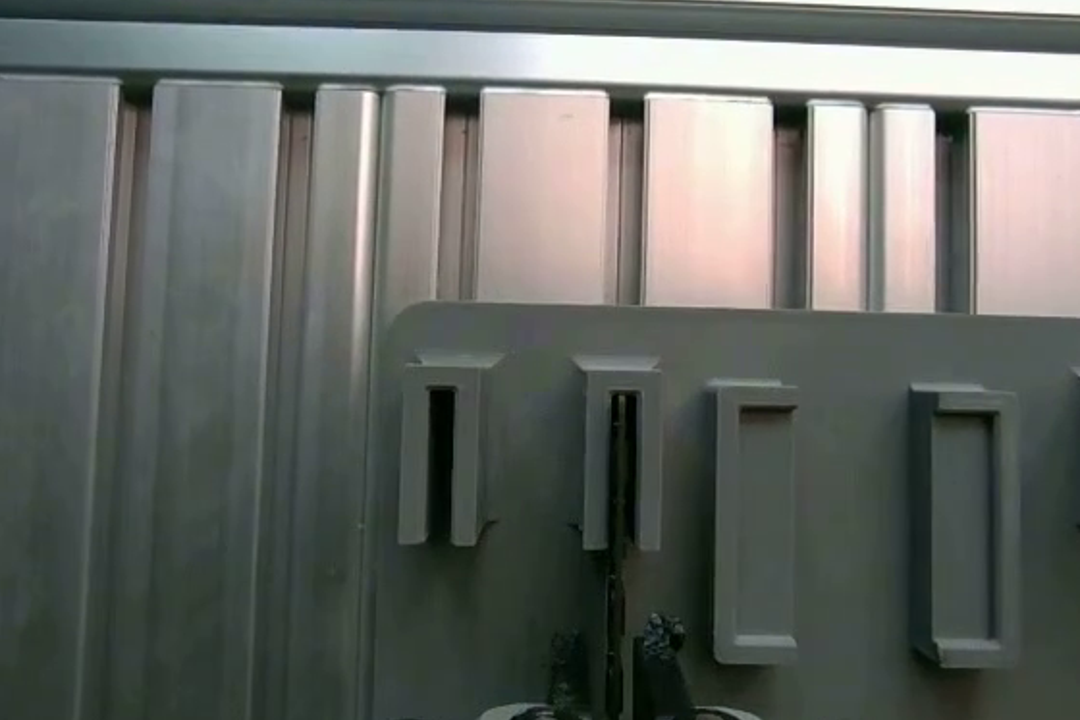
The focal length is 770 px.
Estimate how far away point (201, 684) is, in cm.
17.4
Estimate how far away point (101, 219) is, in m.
0.18
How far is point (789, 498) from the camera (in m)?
0.16
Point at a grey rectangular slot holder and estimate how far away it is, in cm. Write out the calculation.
Location: (965, 483)
Edges: (964, 385), (964, 668)
Span in pixels = 668 - 385 = 283 px
Real span ≈ 6.0 cm
Distance = focal length * real span / span in pixels = 770 * 6.0 / 283 = 16.3 cm
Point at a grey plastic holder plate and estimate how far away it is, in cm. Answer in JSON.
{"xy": [863, 516], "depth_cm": 17.2}
